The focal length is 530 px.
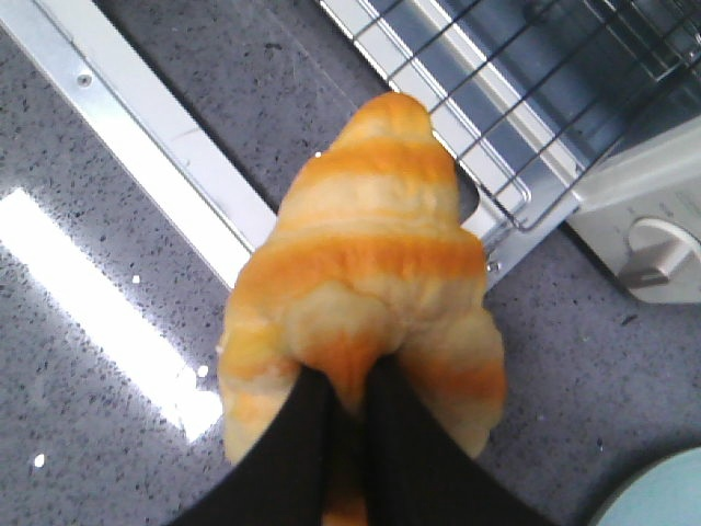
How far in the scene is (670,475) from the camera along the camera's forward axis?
0.300 metres

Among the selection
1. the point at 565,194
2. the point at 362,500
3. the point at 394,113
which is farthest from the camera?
the point at 565,194

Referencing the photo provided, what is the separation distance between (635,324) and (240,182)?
24.0cm

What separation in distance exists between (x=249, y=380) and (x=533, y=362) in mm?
234

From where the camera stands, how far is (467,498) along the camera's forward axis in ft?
0.216

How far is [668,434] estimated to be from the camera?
31.0cm

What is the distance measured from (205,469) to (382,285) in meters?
0.208

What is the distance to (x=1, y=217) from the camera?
0.889 ft

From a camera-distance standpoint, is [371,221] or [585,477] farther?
[585,477]

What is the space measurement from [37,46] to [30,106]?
0.041m

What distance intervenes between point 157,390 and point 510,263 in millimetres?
189

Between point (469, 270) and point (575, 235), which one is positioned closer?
point (469, 270)

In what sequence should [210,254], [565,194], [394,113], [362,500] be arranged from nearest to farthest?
1. [362,500]
2. [394,113]
3. [210,254]
4. [565,194]

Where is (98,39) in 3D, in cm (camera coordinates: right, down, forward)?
(-12.2, -10.0, 25.6)

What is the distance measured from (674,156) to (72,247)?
277 mm

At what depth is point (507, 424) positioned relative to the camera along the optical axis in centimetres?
29.8

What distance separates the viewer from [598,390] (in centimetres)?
30.8

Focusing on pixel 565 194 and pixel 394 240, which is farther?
pixel 565 194

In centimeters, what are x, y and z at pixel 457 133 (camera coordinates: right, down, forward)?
(5.3, -6.1, 27.6)

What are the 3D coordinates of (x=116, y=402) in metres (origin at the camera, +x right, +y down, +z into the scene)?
(-0.118, 0.075, 0.269)

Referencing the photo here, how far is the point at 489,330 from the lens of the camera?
0.119 meters

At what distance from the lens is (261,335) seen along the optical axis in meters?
0.111

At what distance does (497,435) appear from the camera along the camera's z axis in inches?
11.66
